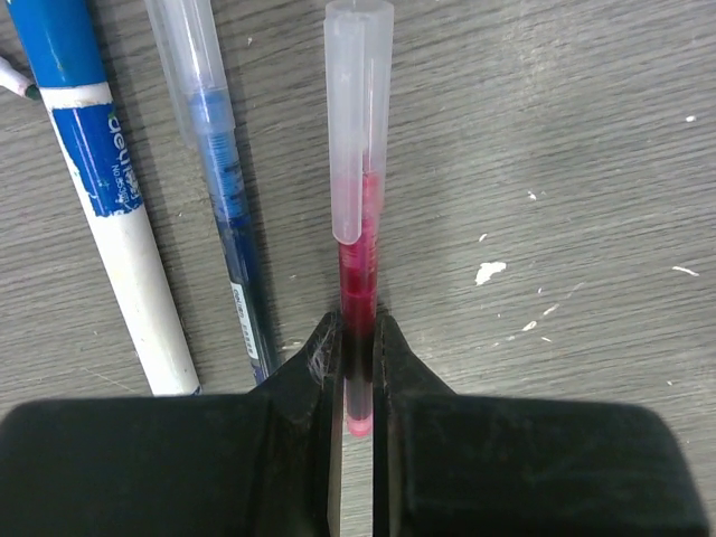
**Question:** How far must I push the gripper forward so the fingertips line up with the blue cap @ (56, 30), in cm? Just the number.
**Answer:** 1.9

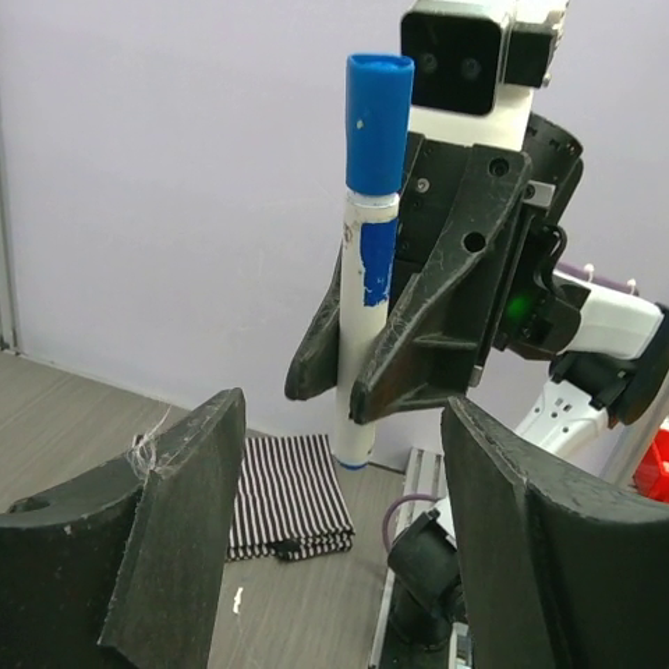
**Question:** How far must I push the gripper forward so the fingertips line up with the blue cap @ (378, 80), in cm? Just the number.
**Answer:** 4.0

